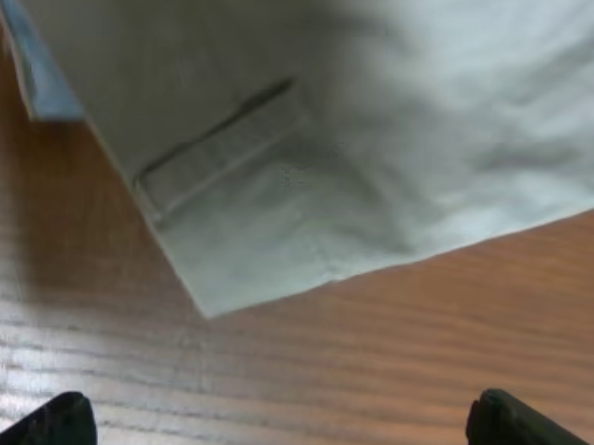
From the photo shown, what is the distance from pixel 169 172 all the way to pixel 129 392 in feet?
0.226

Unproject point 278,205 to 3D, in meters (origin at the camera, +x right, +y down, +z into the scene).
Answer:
(-0.006, -0.005, 0.171)

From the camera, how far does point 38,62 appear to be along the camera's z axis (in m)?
0.144

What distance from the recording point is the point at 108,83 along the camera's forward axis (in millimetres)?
150

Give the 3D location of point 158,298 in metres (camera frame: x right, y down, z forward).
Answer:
(-0.043, 0.023, 0.163)

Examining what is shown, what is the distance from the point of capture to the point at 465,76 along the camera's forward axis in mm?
185

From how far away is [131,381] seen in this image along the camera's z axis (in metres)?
0.164

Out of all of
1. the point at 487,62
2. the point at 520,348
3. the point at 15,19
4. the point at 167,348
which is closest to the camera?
the point at 15,19

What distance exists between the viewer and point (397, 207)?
0.607 ft

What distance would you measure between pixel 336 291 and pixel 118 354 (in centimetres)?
7.3

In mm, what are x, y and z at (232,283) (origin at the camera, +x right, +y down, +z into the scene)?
(-21, 20, 171)

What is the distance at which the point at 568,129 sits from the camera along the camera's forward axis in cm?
20.4

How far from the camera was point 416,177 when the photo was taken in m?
0.185

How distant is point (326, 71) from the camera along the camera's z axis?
0.554ft

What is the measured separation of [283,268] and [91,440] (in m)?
0.088

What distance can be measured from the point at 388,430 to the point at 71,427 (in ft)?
0.451

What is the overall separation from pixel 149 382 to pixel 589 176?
0.593 ft

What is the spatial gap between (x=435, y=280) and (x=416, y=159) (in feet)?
0.149

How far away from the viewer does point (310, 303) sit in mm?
181

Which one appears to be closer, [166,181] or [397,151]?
[166,181]

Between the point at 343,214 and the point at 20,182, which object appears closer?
the point at 20,182

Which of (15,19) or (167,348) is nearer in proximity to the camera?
(15,19)

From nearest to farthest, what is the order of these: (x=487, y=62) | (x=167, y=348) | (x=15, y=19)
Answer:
(x=15, y=19)
(x=167, y=348)
(x=487, y=62)
